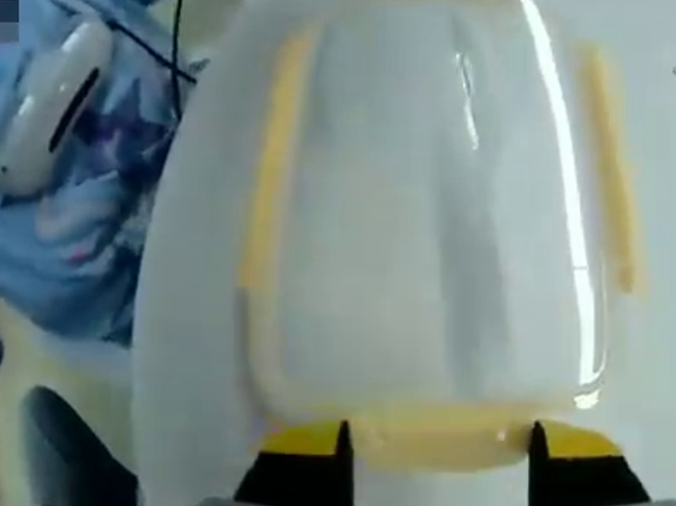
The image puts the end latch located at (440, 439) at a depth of 0.106 meters.
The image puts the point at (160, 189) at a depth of 0.262 meters.
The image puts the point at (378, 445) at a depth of 0.111 meters.
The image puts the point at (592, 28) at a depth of 0.305 meters.
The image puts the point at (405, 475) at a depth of 0.169 meters.
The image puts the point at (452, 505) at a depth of 0.159 meters.
